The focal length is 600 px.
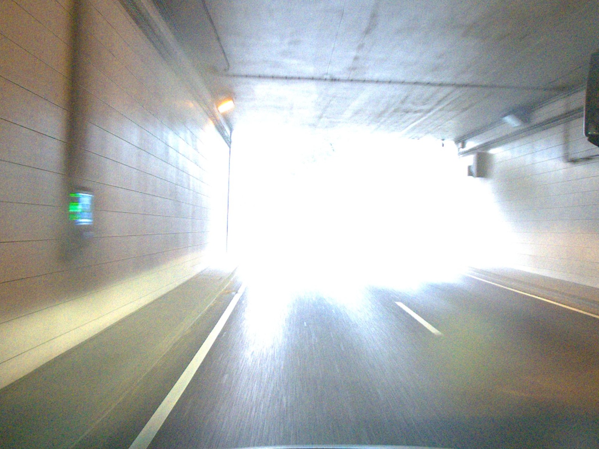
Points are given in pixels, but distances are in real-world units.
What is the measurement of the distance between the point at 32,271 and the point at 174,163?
20.8ft

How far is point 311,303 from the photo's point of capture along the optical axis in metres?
11.1

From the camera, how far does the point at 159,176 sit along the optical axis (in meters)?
10.1

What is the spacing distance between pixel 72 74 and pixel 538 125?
43.8 ft

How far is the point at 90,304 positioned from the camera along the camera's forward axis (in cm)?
671

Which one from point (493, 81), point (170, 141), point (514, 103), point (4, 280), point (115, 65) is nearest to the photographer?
point (4, 280)

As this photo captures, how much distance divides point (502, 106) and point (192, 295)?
10467mm

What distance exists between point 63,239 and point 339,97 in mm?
11561

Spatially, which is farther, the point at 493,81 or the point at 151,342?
the point at 493,81

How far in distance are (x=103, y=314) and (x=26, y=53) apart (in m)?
3.23

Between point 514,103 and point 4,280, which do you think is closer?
point 4,280

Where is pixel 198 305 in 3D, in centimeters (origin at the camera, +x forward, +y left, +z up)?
(995, 165, -126)

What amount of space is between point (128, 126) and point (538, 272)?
12.0 m

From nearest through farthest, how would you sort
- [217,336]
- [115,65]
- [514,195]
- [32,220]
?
[32,220]
[115,65]
[217,336]
[514,195]

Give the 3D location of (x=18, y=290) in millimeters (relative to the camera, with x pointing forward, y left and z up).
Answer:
(4948, 2265, -508)

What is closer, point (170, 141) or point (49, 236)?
point (49, 236)

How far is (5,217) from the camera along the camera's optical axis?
4.70 m

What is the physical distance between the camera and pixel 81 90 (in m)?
6.27

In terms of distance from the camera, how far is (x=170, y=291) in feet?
36.8

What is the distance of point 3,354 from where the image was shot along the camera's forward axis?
4.72m

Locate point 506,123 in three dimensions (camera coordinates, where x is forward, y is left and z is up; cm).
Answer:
(1783, -616, 286)

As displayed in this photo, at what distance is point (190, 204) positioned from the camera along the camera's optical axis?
13.2m

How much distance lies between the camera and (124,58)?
7784mm
